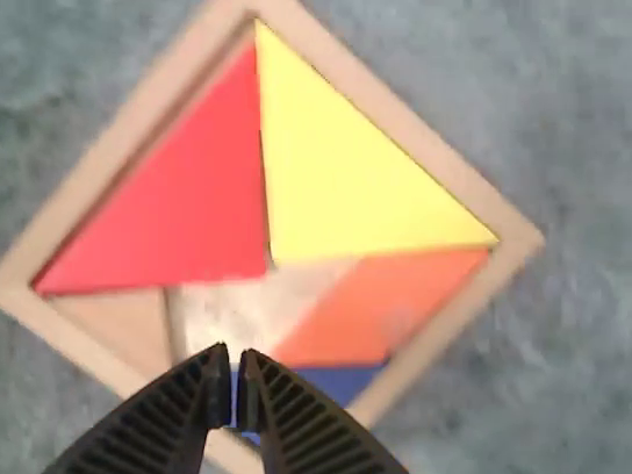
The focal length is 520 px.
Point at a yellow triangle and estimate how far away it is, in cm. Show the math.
Location: (346, 192)
Edges: (271, 247), (378, 130)
Apparent span = √((378 - 271)² + (247 - 130)²) = 159 px
Physical span ≈ 4.6 cm
Depth = focal length × physical span / apparent span = 520 × 4.6 / 159 = 15.0 cm
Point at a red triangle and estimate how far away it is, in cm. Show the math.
Location: (184, 220)
Edges: (140, 164), (258, 274)
Apparent span = √((258 - 140)² + (274 - 164)²) = 161 px
Physical span ≈ 4.7 cm
Depth = focal length × physical span / apparent span = 520 × 4.7 / 161 = 15.2 cm
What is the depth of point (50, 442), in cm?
17.3
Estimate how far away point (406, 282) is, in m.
0.165
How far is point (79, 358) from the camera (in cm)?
16.2
